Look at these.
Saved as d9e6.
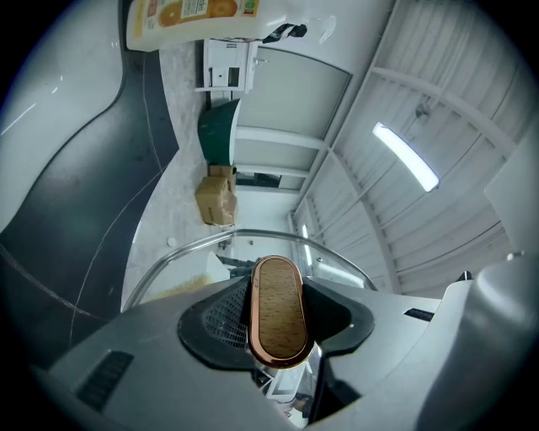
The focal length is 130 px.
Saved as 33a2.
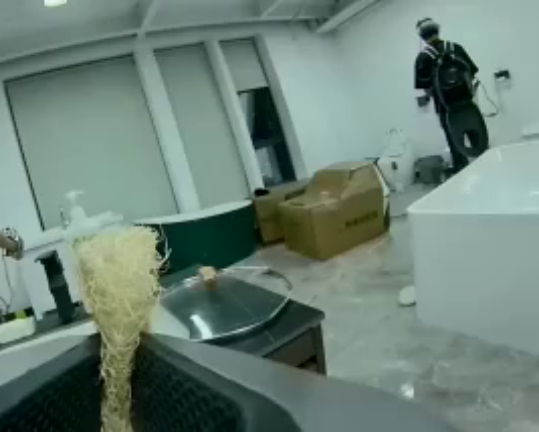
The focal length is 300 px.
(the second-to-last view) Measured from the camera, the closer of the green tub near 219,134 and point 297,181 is the green tub near 219,134.
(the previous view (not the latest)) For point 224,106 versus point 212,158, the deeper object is point 212,158.
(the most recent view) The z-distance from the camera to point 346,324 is 179 centimeters.
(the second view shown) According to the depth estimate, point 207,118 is 368 centimeters from the camera.
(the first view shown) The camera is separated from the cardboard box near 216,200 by 207 centimeters.
